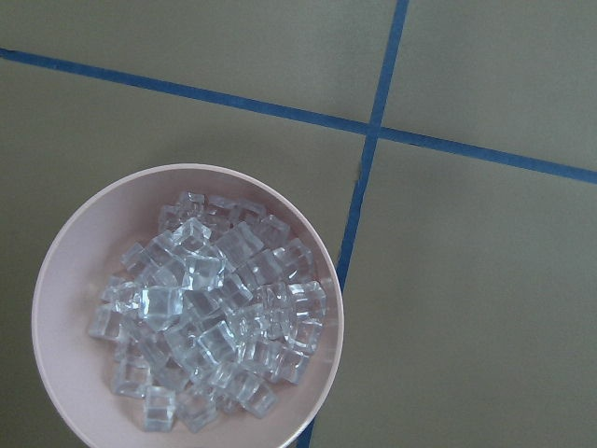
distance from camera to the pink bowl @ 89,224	29 centimetres.
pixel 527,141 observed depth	37 centimetres.
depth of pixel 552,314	36 centimetres.
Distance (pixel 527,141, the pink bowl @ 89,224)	35 centimetres.
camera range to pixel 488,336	36 centimetres.
